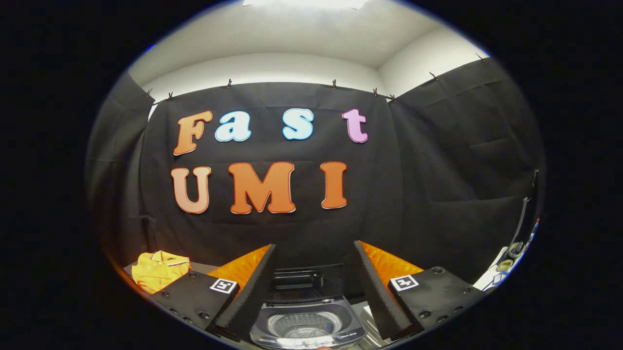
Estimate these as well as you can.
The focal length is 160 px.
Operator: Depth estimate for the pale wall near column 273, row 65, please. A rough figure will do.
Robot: 42 inches
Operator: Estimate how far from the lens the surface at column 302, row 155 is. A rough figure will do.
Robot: 36 inches
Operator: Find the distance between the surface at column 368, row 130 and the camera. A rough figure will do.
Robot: 43 inches
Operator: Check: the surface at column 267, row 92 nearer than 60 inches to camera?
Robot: yes
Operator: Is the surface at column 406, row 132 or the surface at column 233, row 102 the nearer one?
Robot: the surface at column 233, row 102
